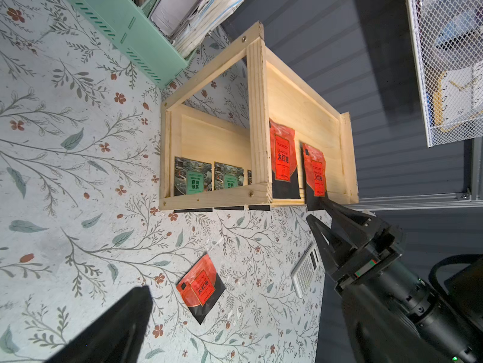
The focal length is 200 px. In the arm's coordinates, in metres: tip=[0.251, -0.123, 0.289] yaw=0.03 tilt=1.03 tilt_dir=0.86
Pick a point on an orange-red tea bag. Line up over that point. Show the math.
Orange-red tea bag: at (313, 169)
Where the gripper would land: (92, 252)
Error right in the picture ≈ 0.205 m
Error up in the picture ≈ 0.108 m
Picture right, in the arm's axes = (cos(yaw), sin(yaw)) = (cos(0.03), sin(0.03)) = (1.000, 0.030)
Picture up, in the arm's axes = (-sin(yaw), cos(yaw)) = (-0.030, 1.000)
Move = error right · picture right + error up · picture up = 0.205 · (1.000, 0.030) + 0.108 · (-0.030, 1.000) = (0.202, 0.114) m
Goal = tip + move = (0.251, -0.123) + (0.202, 0.114) = (0.453, -0.009) m
Length of the move = √(0.202² + 0.114²) = 0.232 m
Lined up before the move (within 0.02 m)? 0.232 ≥ 0.02, so no
